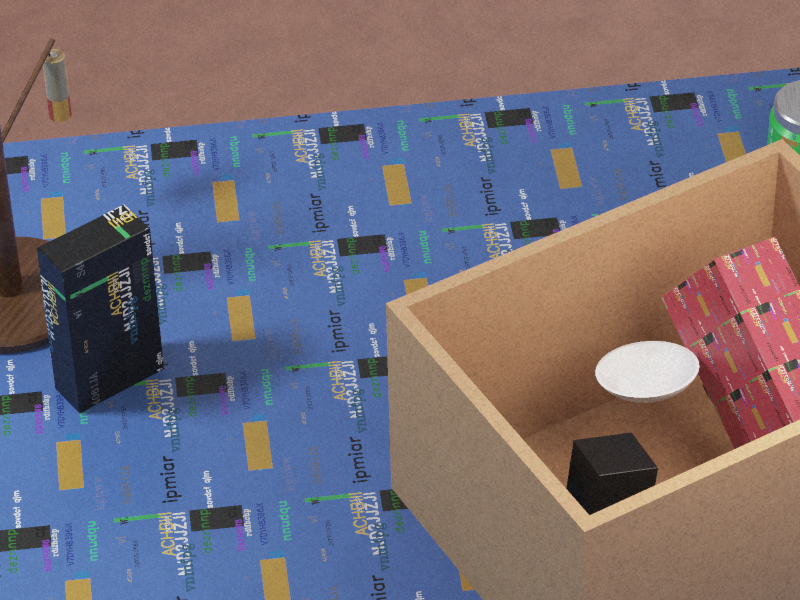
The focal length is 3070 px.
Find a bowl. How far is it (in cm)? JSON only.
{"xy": [647, 371], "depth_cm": 260.7}
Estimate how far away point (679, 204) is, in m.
2.636
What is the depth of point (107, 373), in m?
2.749
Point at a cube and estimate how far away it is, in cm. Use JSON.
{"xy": [608, 470], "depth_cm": 249.2}
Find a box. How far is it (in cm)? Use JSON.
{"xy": [101, 308], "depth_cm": 269.6}
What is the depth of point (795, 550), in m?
2.513
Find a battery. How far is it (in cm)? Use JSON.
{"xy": [57, 86], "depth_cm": 281.1}
